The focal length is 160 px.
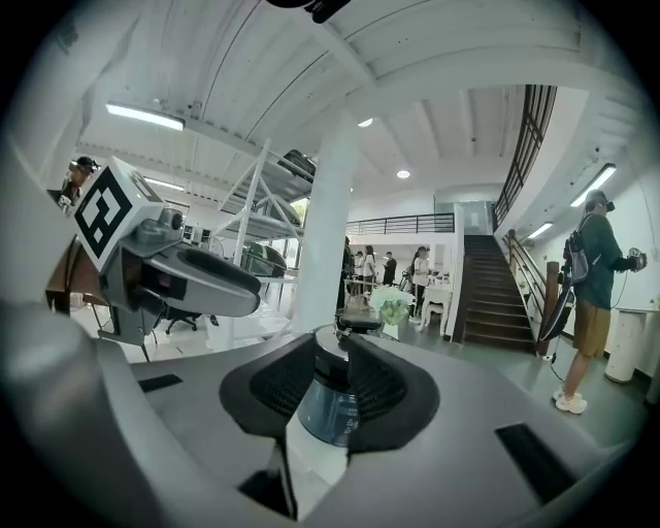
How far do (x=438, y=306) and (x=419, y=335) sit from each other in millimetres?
675

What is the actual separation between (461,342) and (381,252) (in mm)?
5408

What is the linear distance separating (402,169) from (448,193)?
2317 millimetres

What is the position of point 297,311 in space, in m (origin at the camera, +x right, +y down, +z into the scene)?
(-0.255, 0.405, 1.109)

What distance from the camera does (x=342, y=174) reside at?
3.927ft

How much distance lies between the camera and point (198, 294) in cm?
9.4

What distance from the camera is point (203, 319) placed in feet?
6.88

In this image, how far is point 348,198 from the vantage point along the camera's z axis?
1.25 meters

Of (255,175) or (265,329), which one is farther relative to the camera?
(265,329)

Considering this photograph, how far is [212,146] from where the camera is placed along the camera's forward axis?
2006mm

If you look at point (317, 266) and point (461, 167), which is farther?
point (461, 167)

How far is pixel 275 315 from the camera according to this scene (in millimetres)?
1491

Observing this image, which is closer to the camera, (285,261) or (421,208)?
(285,261)

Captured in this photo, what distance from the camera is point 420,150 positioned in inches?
199.62

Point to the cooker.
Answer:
(327,406)

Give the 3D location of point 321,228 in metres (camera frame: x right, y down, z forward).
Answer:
(-0.075, -0.207, 1.091)

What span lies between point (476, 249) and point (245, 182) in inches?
229.68

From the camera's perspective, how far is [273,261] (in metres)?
1.16
